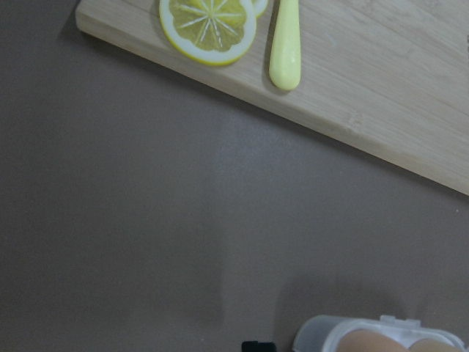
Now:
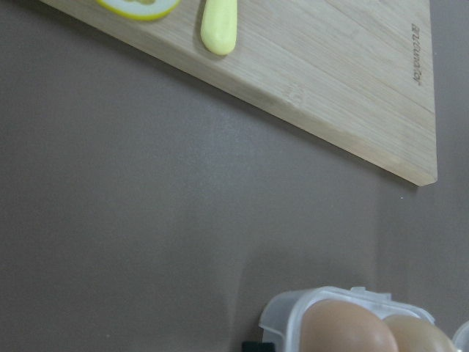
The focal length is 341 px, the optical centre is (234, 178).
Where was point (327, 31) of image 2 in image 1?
[383, 53]
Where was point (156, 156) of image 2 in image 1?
[232, 184]
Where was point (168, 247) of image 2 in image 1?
[246, 265]
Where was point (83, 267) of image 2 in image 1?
[180, 283]
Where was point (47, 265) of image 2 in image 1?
[152, 282]
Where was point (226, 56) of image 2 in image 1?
[291, 90]
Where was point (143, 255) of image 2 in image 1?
[226, 272]
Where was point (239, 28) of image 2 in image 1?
[301, 61]
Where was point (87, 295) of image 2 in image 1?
[184, 307]
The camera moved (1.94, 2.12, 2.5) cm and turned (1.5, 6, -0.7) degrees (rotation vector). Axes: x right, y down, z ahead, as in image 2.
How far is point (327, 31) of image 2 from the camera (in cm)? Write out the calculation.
Match in image 1: (383, 53)
Lens distortion: small
With the camera's turn undone = (383, 53) rotated by (-1.5, -6, 0.7) degrees = (342, 69)
Shift in y = 69 − 31 = 38 px
Pixels from centre = 69 − 178 = -109 px
Depth = (focal length × move down − pixels from centre × move ahead) ÷ shift = (341 × 2.12 − (-109) × 2.5) ÷ 38 = (722.92 − (-272.5)) ÷ 38 = 995.42 ÷ 38 = 26.2 cm
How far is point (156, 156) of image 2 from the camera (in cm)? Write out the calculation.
Match in image 1: (232, 184)
Lens distortion: small
With the camera's turn undone = (232, 184) rotated by (-1.5, -6, 0.7) degrees = (196, 193)
Shift in x = 196 − 156 = 40 px
Pixels from centre = 196 − 234 = -38 px
Depth = (focal length × move right − pixels from centre × move ahead) ÷ shift = (341 × 1.94 − (-38) × 2.5) ÷ 40 = (661.54 − (-95)) ÷ 40 = 756.54 ÷ 40 = 18.9 cm
